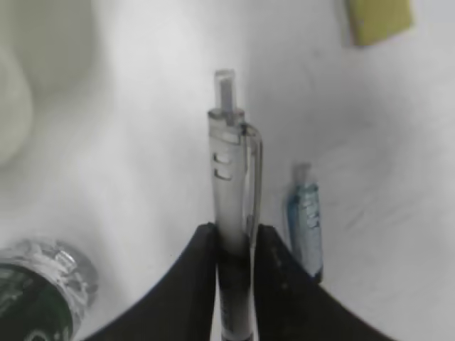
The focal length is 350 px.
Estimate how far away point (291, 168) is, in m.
0.180
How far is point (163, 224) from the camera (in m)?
0.192
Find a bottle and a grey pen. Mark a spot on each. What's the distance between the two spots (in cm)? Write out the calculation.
Bottle: at (303, 214), depth ≈ 17.9 cm
Grey pen: at (236, 142), depth ≈ 10.5 cm
Offset in the image plane ≈ 5.0 cm
Depth offset = 17.9 − 10.5 = 7.4 cm
Distance = √(offset in the image plane² + depth offset²) = √(5.0² + 7.4²) = 8.9 cm
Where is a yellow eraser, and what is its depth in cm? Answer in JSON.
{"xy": [377, 19], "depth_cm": 14.8}
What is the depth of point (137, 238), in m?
0.195
